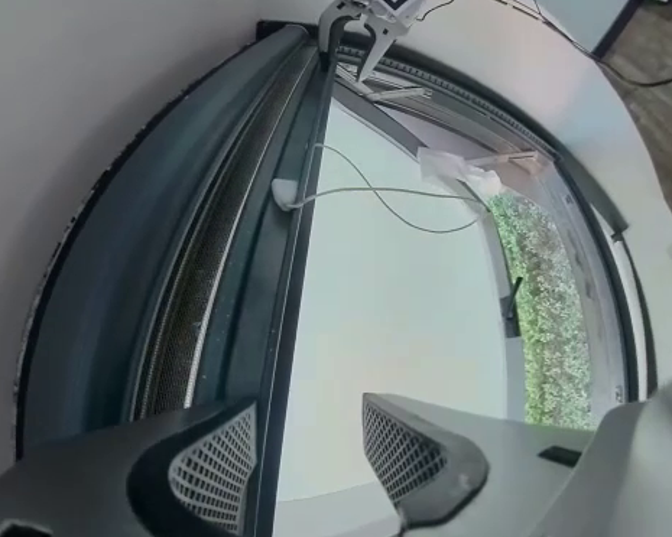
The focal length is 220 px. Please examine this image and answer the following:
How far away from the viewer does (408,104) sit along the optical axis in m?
0.473

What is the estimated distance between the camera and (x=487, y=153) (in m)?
0.557

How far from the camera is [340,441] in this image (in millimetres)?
208

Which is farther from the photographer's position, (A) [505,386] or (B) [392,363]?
(A) [505,386]

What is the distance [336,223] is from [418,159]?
1.274ft

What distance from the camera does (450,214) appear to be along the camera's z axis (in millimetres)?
566

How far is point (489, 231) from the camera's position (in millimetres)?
700

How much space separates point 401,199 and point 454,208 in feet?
0.850

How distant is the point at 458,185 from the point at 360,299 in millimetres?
532

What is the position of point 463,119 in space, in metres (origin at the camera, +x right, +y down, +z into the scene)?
(0.330, -0.387, 0.471)

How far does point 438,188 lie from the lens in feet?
1.897

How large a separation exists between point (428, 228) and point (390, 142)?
25.7 cm

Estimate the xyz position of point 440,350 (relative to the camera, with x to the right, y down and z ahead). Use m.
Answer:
(0.187, 0.142, 0.355)

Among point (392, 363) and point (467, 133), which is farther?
point (467, 133)

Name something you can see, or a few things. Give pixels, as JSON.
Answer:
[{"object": "pull bar", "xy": [285, 322]}]

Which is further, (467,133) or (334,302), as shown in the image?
(467,133)

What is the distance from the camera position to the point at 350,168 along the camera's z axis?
39.7cm

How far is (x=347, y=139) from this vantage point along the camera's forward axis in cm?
43.2
